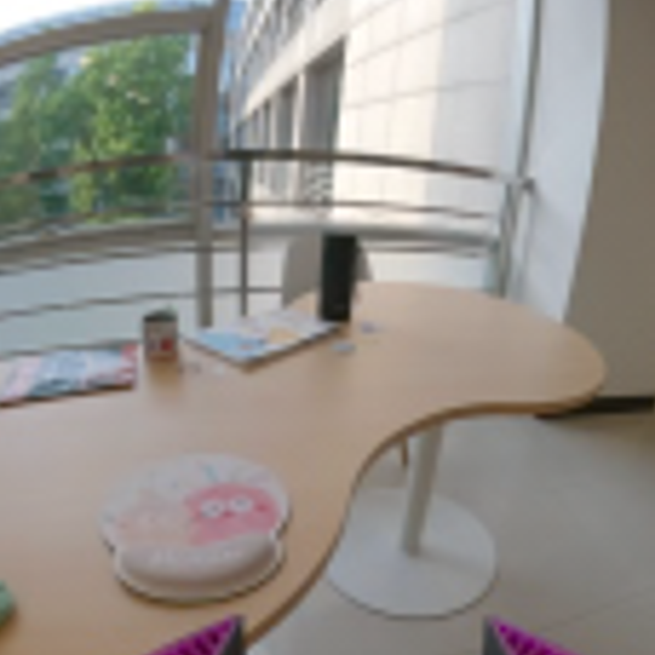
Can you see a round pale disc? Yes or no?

yes

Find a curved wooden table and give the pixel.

66,479

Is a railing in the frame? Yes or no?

yes

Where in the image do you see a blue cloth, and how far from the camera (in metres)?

no blue cloth in this image

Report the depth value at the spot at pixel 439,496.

about 1.71 metres

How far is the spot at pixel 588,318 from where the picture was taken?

about 2.25 metres

